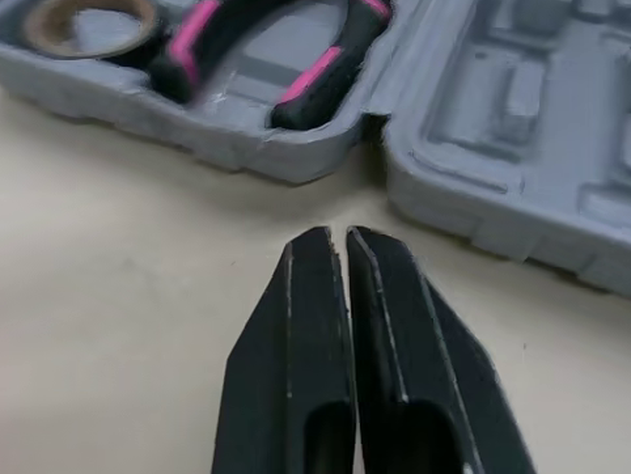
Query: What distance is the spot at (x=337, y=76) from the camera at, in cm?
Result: 15.0
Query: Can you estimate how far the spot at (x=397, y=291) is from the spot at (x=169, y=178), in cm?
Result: 9.4
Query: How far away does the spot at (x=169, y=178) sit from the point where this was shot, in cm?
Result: 14.4
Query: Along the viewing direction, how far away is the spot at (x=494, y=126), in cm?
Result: 14.1
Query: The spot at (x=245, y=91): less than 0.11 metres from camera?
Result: no
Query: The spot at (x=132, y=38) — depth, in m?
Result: 0.159
